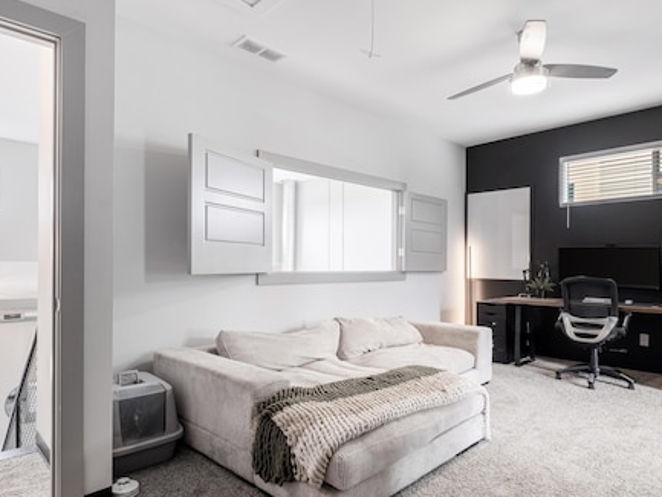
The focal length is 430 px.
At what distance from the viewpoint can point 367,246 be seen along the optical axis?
214 inches

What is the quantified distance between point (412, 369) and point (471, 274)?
3440mm

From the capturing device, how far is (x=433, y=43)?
3.31 metres

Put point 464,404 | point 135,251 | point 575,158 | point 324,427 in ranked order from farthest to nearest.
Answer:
1. point 575,158
2. point 135,251
3. point 464,404
4. point 324,427

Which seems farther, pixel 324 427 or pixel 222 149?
pixel 222 149

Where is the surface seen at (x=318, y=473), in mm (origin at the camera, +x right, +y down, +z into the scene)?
(-50, 962, 1811)

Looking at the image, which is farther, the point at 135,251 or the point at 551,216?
the point at 551,216

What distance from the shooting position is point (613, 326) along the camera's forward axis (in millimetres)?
3929

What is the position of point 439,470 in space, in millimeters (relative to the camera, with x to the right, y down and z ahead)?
(619, 1260, 2386)

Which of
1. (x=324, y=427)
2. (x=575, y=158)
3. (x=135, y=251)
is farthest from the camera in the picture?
(x=575, y=158)

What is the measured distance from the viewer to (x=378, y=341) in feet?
12.8

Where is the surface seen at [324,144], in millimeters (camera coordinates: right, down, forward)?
(-53, -1021, 4334)

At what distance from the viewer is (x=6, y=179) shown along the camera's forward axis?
15.9ft

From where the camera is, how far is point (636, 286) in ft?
14.7

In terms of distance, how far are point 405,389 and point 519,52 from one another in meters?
2.65

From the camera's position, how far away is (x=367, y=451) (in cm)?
188

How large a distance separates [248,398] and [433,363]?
1.79 m

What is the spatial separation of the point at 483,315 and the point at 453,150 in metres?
2.32

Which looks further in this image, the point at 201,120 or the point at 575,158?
the point at 575,158

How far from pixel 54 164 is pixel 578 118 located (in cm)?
519

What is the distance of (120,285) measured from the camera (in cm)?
293

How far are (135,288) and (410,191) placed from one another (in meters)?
3.28

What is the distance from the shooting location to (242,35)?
3231mm
